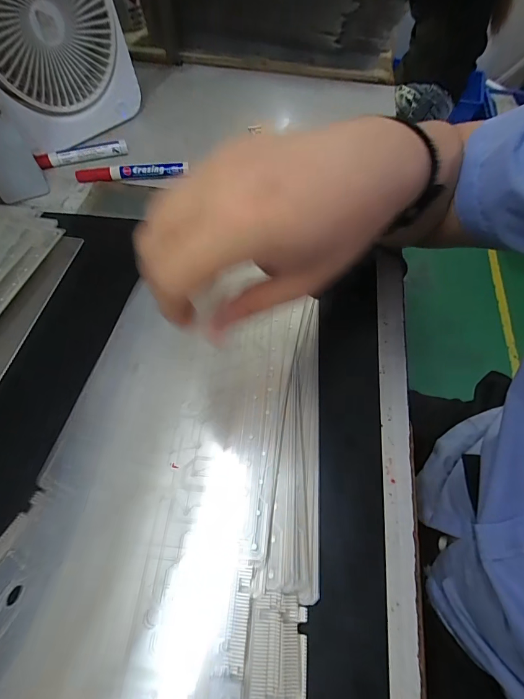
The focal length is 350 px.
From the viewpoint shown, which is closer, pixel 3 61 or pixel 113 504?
pixel 113 504

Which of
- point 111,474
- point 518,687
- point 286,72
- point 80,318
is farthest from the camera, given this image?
point 286,72

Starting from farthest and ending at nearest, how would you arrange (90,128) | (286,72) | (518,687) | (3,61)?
(286,72)
(90,128)
(3,61)
(518,687)

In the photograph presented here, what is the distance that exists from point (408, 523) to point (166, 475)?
17.2cm

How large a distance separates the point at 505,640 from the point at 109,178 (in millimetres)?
670

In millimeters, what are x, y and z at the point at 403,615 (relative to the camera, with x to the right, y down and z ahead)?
(89, 167, 217)

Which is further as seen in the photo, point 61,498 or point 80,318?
point 80,318

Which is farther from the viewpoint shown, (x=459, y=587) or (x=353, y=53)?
(x=353, y=53)

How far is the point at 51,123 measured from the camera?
45.1 centimetres

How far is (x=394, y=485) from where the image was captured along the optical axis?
0.257 m

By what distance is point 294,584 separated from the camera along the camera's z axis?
212mm

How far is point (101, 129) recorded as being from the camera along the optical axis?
0.502 metres

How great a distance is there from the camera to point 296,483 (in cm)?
24.2

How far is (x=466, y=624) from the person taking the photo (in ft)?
1.163

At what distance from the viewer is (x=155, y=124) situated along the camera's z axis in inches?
22.00

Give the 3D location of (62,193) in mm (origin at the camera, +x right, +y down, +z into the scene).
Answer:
(-254, -199, 439)

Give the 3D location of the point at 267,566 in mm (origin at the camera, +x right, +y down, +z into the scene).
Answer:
(4, 132, 211)

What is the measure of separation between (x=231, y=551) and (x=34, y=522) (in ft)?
0.374

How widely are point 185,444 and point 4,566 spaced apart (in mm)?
113

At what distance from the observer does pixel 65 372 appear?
0.589m

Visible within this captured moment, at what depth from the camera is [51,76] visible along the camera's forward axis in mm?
431

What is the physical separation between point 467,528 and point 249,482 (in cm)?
28.3

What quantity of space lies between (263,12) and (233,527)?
2.806ft
